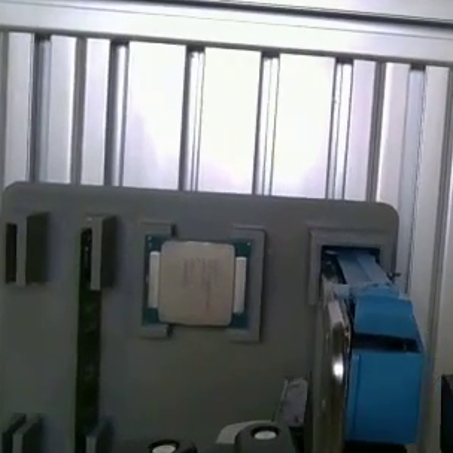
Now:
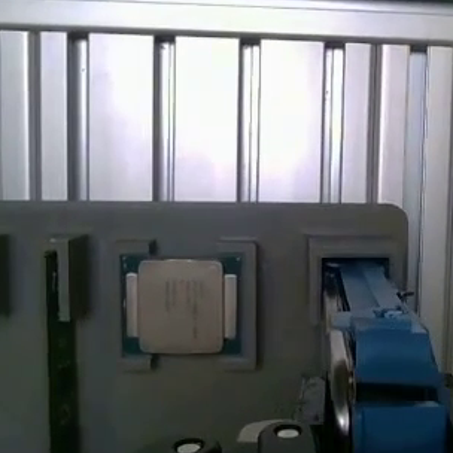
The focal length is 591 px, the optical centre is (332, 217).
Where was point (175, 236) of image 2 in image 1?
[194, 221]
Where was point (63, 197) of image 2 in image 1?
[99, 182]
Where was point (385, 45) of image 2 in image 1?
[389, 63]
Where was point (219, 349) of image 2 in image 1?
[228, 322]
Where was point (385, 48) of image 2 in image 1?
[388, 65]
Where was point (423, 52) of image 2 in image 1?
[422, 71]
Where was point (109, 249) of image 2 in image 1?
[136, 229]
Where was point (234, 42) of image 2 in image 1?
[256, 54]
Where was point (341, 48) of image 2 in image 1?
[350, 64]
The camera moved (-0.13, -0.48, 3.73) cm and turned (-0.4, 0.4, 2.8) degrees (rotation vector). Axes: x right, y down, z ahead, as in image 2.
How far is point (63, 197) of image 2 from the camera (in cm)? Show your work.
Match in image 1: (99, 182)
Lens distortion: small
With the camera's turn undone = (99, 182) rotated by (0.4, -0.4, -2.8) degrees = (93, 189)
Disparity in x = 93 - 63 = 30 px
Pixels from centre = 93 - 332 = -239 px
Depth = (focal length · move right - pixels from centre · move ahead) / disparity = (591 · (-0.13) - (-239) · 3.73) / 30 = (-76.83 - (-891.47)) / 30 = 814.64 / 30 = 27.2 cm
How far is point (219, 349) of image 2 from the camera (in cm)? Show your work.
Match in image 1: (228, 322)
Lens distortion: small
With the camera's turn undone = (228, 322) rotated by (0.4, -0.4, -2.8) degrees = (229, 323)
Disparity in y = 323 - 349 = -26 px
Pixels from centre = 323 - 217 = 106 px
Depth = (focal length · move down - pixels from centre · move ahead) / disparity = (591 · (-0.48) - 106 · 3.73) / (-26) = (-283.68 - 395.38) / (-26) = -679.06 / (-26) = 26.1 cm
